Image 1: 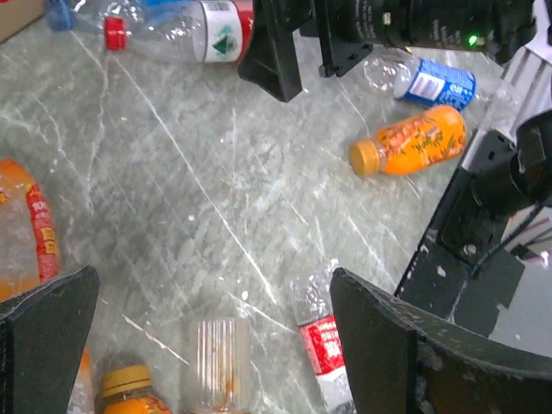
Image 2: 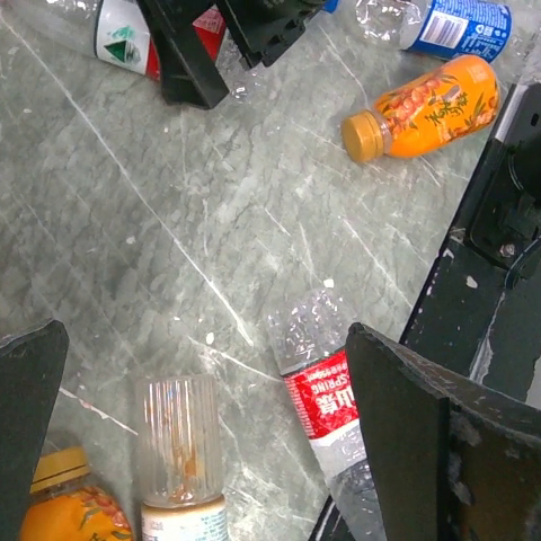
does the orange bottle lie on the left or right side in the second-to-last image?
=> right
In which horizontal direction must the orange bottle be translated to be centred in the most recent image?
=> left
